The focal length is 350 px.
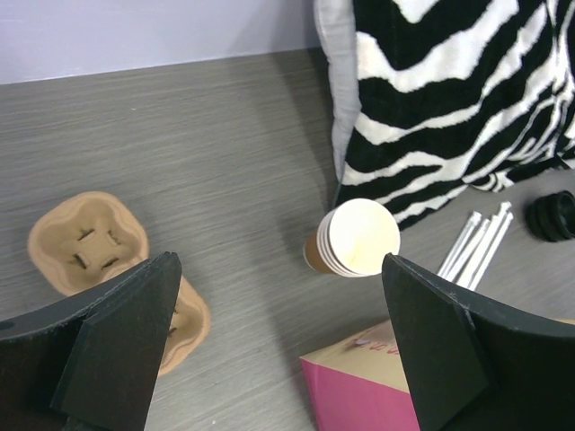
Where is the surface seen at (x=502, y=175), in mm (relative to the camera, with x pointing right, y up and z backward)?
(392, 77, -639)

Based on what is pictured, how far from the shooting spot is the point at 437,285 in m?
0.103

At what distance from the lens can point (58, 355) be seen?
7.0 centimetres

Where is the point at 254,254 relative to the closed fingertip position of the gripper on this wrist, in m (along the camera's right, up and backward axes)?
(-0.043, -0.033, -0.340)

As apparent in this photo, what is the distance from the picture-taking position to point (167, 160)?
1.589 feet

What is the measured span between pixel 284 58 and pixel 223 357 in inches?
18.48

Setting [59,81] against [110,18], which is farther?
[59,81]

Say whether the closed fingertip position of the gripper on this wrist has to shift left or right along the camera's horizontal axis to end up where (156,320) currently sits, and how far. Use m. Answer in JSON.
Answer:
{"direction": "left", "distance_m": 0.043}

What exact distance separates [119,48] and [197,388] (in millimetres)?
447

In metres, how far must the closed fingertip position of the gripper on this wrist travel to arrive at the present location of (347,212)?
0.261

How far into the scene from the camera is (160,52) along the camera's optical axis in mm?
493

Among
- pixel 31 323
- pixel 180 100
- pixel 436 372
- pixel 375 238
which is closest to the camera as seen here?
pixel 31 323

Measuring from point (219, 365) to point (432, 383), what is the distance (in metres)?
0.390

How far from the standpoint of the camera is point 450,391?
90 mm

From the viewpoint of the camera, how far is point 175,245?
461 mm

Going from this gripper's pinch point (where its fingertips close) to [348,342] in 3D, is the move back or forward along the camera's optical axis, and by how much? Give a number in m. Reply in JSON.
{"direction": "forward", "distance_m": 0.287}

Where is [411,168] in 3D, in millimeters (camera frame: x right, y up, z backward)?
(166, 66, -473)

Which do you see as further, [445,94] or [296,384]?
[296,384]

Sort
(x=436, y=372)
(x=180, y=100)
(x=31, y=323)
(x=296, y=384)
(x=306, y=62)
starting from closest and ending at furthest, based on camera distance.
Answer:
1. (x=31, y=323)
2. (x=436, y=372)
3. (x=296, y=384)
4. (x=180, y=100)
5. (x=306, y=62)

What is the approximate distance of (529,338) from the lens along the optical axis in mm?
61

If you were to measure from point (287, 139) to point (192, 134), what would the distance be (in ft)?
0.471

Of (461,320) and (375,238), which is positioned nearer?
(461,320)

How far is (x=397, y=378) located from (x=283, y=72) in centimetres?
48.0

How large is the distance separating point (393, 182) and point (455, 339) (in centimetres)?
42.0

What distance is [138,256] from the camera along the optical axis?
0.393 m

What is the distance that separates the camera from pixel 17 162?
427 mm

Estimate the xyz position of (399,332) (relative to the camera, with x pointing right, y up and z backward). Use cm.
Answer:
(4.0, -4.2, -12.8)
